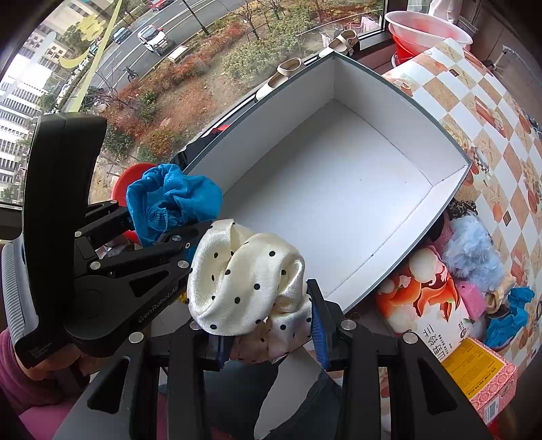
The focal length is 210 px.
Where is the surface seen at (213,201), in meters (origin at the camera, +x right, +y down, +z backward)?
(-0.047, -0.023, -0.158)

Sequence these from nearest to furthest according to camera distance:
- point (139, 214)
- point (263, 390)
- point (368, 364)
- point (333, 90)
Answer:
point (368, 364)
point (139, 214)
point (333, 90)
point (263, 390)

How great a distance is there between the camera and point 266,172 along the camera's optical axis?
0.282 m

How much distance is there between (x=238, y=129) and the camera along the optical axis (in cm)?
20.1

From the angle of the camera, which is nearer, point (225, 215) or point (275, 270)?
point (275, 270)

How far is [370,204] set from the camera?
246 mm

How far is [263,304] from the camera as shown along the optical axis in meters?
0.079

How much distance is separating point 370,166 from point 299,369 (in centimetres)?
77.5

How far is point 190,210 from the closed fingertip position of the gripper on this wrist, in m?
0.082

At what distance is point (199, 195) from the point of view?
15.2 centimetres

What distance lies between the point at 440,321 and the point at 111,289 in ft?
0.942

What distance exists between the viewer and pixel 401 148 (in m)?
0.231

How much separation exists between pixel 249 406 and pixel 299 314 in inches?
13.09

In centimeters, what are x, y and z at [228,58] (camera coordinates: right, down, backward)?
(-42.7, -166.6, -145.9)

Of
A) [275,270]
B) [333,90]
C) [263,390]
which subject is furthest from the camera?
[263,390]

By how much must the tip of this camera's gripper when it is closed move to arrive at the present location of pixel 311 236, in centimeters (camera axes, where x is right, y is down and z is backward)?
(4.8, -3.0, -13.2)

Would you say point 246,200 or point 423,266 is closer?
point 423,266

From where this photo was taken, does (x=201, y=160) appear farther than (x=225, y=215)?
No

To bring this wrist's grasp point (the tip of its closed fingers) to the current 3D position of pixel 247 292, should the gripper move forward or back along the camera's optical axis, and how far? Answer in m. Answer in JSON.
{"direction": "back", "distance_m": 0.051}

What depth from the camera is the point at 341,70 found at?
0.640 feet

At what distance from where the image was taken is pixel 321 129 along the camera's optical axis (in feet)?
0.878

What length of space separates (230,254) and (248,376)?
375 mm

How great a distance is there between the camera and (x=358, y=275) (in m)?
0.220

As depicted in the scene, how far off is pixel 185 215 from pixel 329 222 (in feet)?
0.575

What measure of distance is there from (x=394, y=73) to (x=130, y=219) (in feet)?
1.456

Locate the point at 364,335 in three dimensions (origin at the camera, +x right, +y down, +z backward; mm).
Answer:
(35, 40, -68)

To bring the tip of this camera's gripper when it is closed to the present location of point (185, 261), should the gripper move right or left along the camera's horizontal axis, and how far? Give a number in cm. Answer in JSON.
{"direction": "left", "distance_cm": 5.6}
